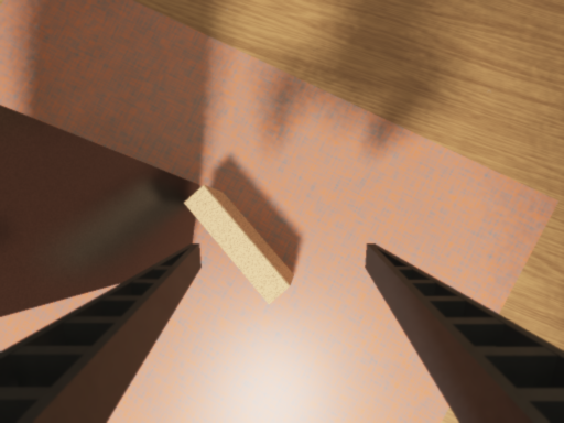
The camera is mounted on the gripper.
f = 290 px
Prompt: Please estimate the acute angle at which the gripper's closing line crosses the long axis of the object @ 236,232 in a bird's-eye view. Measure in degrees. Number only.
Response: 49

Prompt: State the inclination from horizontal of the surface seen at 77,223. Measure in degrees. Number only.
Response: 90

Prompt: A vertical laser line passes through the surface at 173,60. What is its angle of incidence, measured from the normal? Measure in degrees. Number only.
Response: 0

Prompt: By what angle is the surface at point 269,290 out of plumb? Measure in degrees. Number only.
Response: 90

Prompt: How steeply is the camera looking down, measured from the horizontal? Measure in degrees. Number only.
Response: 83

